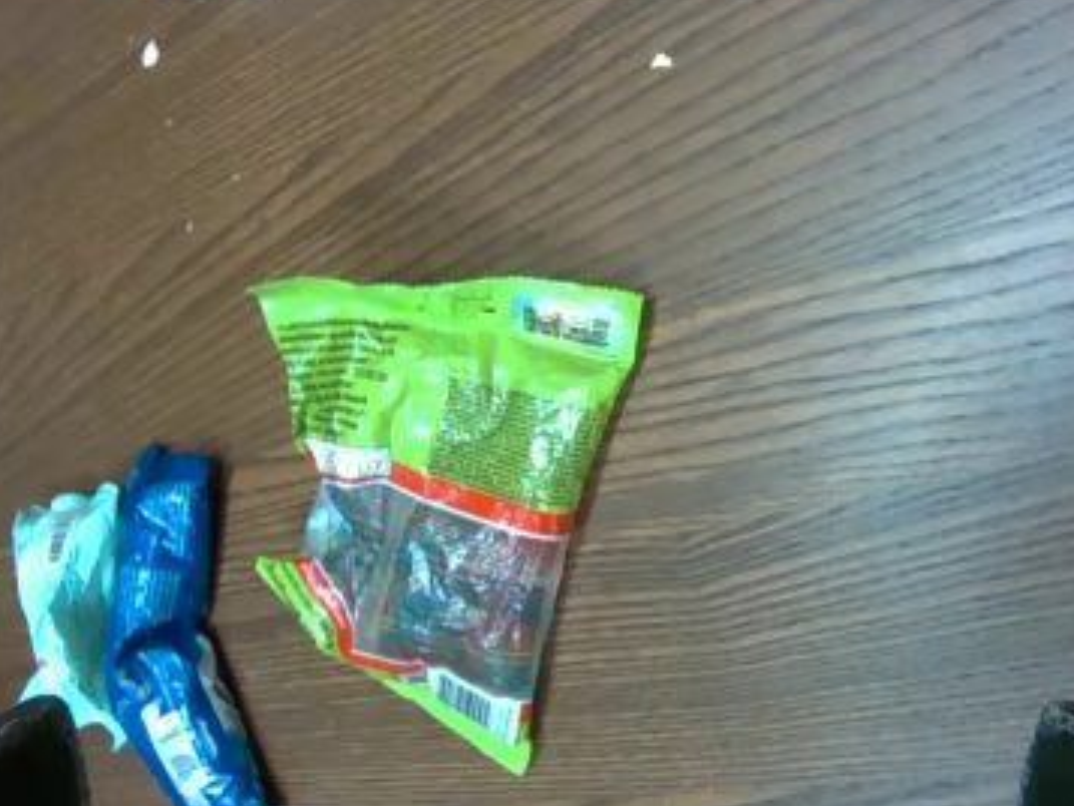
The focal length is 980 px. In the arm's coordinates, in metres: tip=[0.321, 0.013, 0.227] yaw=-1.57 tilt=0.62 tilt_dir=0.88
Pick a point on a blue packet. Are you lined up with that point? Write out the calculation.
Blue packet: pixel (172, 702)
Where the gripper would land if lowered vertically: (922, 478)
Gap right in the picture ≈ -0.316 m
Gap up in the picture ≈ -0.124 m
Picture right, in the arm's axes = (cos(yaw), sin(yaw)) = (cos(-1.57), sin(-1.57)) = (0.001, -1.000)
Picture up, in the arm's axes = (-sin(yaw), cos(yaw)) = (1.000, 0.001)
Move = gap right * picture right + gap up * picture up = -0.316 * (0.001, -1.000) + (-0.124) * (1.000, 0.001) = (-0.124, 0.316) m
Goal = tip + move = (0.321, 0.013) + (-0.124, 0.316) = (0.197, 0.329) m
Length of the move = sqrt((-0.124)^2 + 0.316^2) = 0.339 m
Lined up (within 0.02 m)? 0.339 >= 0.02, so no
